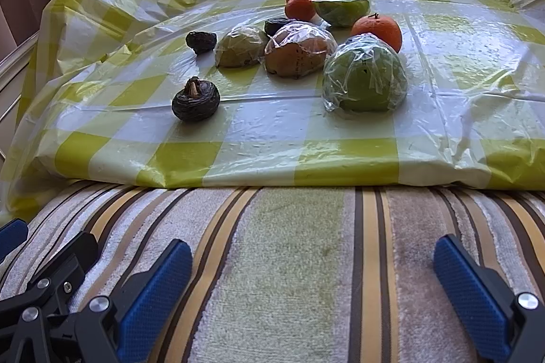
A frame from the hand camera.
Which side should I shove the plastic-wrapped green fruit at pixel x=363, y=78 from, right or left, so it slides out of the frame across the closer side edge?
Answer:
left
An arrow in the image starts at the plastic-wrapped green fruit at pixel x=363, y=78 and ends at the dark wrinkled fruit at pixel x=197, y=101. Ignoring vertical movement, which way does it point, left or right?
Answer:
left
